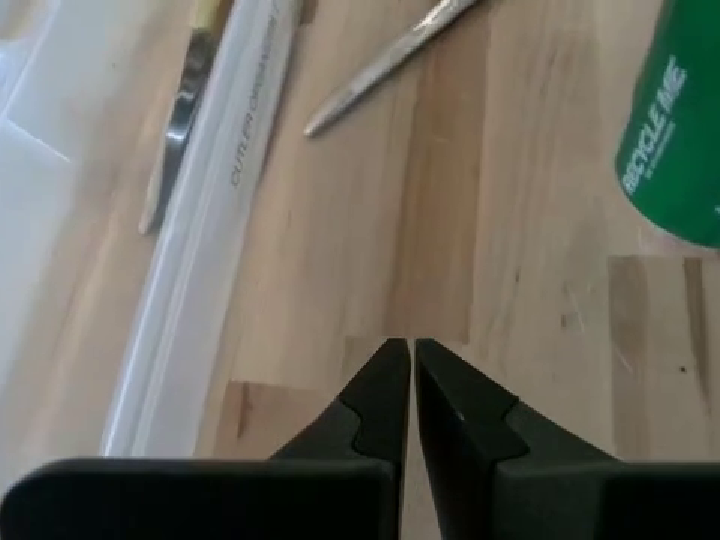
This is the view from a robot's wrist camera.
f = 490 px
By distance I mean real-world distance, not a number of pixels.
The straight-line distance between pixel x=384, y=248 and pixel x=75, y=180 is 15 cm.
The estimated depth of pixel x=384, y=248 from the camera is 19 cm.
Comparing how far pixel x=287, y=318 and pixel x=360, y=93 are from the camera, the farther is pixel x=360, y=93.
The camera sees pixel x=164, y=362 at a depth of 14 cm.
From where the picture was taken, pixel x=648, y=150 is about 13 cm away.
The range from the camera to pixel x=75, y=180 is 22 cm.
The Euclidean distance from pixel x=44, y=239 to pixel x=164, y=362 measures 12 cm.
